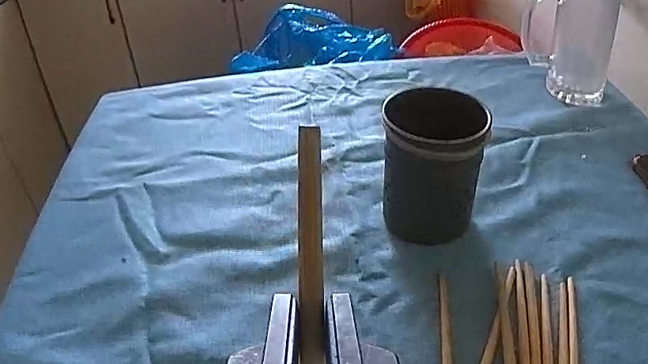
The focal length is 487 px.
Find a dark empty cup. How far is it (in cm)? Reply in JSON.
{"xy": [435, 166], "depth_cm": 33.1}
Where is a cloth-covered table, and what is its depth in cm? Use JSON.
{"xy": [157, 209], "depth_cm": 43.5}
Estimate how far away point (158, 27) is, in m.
1.446
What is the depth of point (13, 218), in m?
1.256
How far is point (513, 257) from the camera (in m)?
0.361
